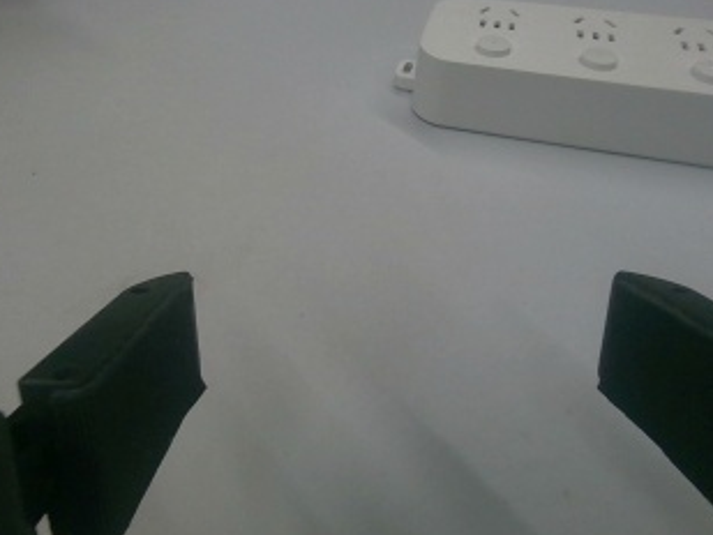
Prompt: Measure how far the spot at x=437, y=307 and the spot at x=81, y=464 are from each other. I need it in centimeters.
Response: 11.6 centimeters.

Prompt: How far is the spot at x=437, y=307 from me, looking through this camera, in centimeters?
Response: 16.0 centimeters.

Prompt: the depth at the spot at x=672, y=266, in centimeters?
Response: 17.2 centimeters.

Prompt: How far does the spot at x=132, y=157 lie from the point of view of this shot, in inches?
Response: 8.2 inches.

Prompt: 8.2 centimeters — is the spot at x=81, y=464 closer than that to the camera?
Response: Yes.

